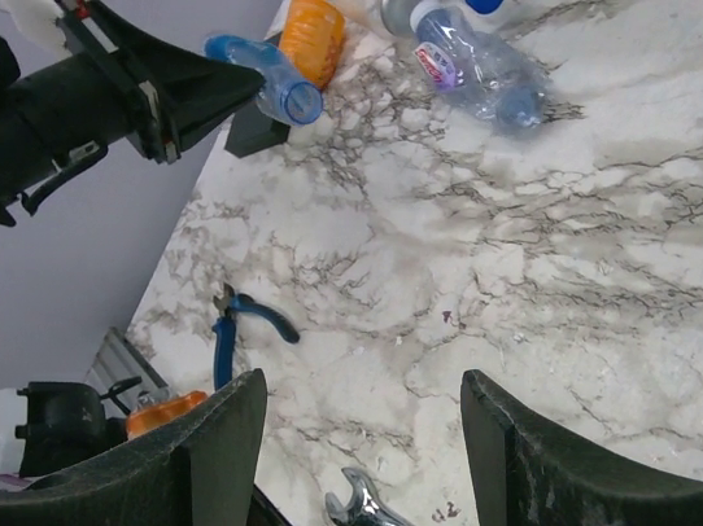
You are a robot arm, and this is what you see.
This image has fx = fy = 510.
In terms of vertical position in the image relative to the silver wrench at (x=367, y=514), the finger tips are further up.
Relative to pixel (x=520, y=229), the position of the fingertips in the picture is lower.
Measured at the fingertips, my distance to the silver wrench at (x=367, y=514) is 24.9 centimetres.
